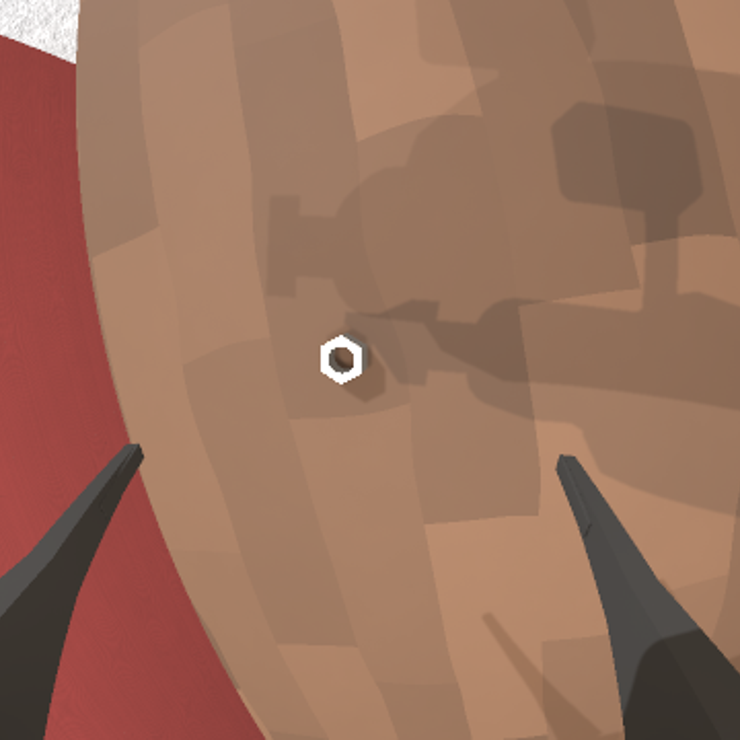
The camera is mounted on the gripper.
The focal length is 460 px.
Query: For the fingers to point straight at the spot at [630, 303], how much horizontal and vertical travel is needed?
Result: Right by 0.12 meters, up by 0.01 meters
Query: Please give the horizontal and the vertical move that line up the jaws with the spot at [484, 142].
Result: Right by 0.05 meters, up by 0.07 meters
Query: What movement along the gripper's own three axes takes its tips to the spot at [685, 1]?
Result: Right by 0.16 meters, up by 0.17 meters, forward by 0.14 meters
Query: What is the depth gap between the gripper fingertips and the nut @ [331, 362], along the approach direction only?
Result: 0.10 meters
Query: In the direction the gripper is pointing, how far off is the spot at [484, 142]?
Result: 0.13 meters
Query: How much farther forward along the gripper's pointing direction is the spot at [630, 303] than the fingertips?
Result: 0.09 meters
Query: In order to align with the nut @ [331, 362], should the arm translate left or right?
Result: Left
